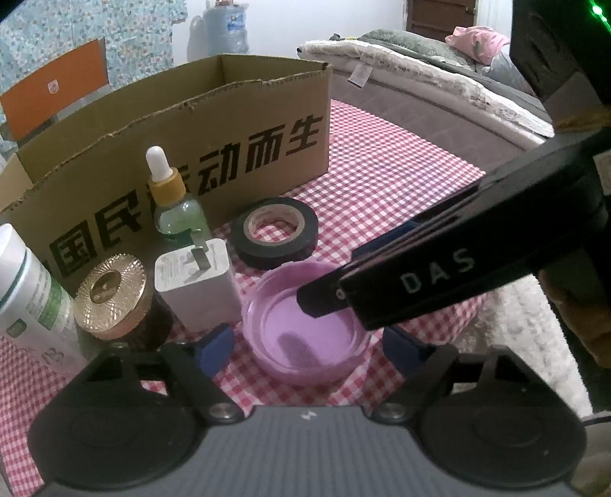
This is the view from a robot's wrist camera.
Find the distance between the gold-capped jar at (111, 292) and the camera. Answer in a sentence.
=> The gold-capped jar at (111, 292) lies at roughly 5.5 inches from the camera.
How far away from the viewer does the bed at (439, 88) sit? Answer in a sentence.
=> Relative to the camera, the bed at (439, 88) sits at a depth of 18.5 inches.
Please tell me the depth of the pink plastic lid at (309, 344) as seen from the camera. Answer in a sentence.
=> The z-distance from the camera to the pink plastic lid at (309, 344) is 6.3 inches.
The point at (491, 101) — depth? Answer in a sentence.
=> The point at (491, 101) lies at roughly 16.0 inches from the camera.
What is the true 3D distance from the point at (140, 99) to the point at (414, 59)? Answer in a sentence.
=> The distance of the point at (140, 99) from the point at (414, 59) is about 22.5 inches.
